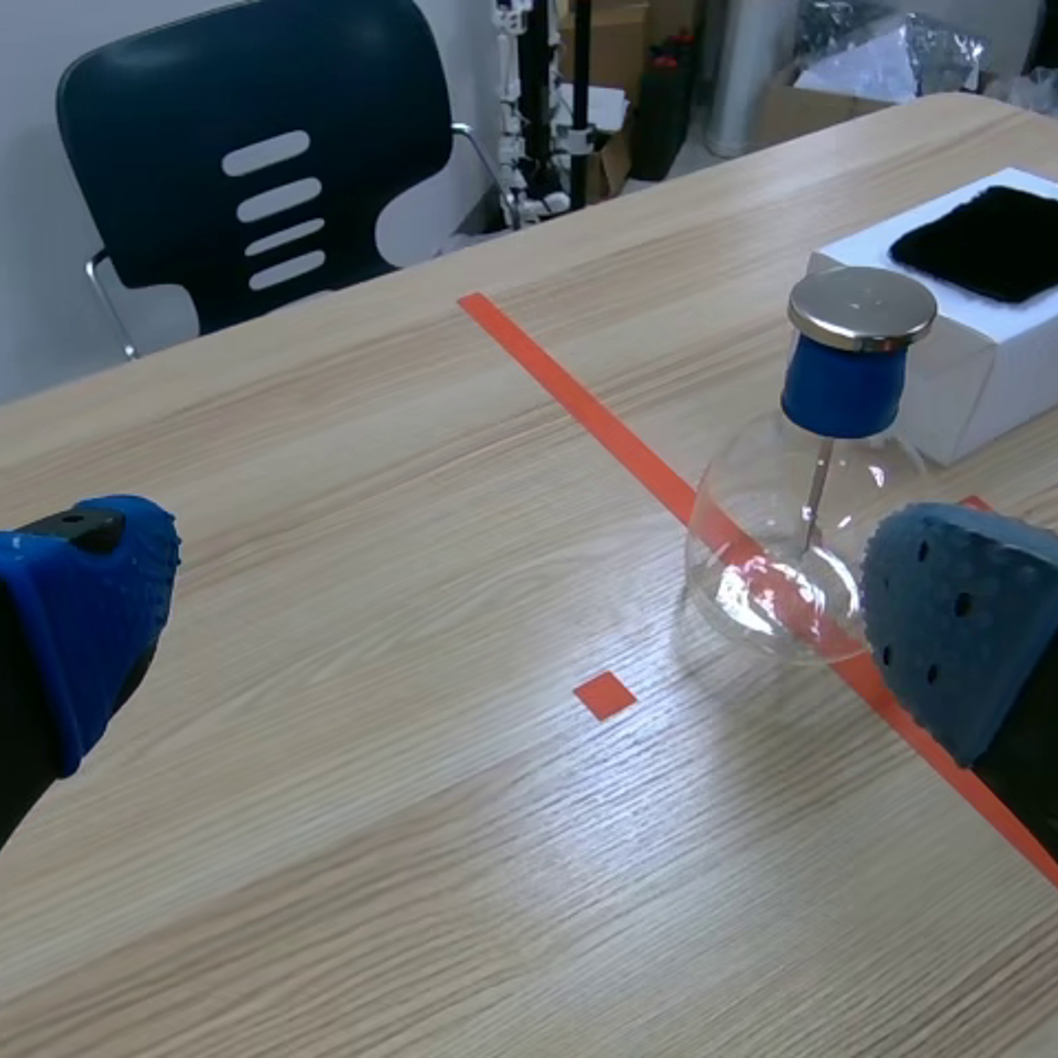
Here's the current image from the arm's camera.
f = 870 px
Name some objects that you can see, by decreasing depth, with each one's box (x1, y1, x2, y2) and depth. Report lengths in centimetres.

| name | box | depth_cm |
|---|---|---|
| cardboard box | [589, 123, 633, 205] | 221.7 |
| cardboard box | [560, 2, 650, 104] | 214.1 |
| cardboard box | [754, 66, 895, 148] | 209.9 |
| clear plastic bag | [798, 0, 987, 104] | 206.3 |
| dark blue chair | [57, 0, 498, 357] | 98.2 |
| glass jar | [685, 269, 937, 663] | 33.0 |

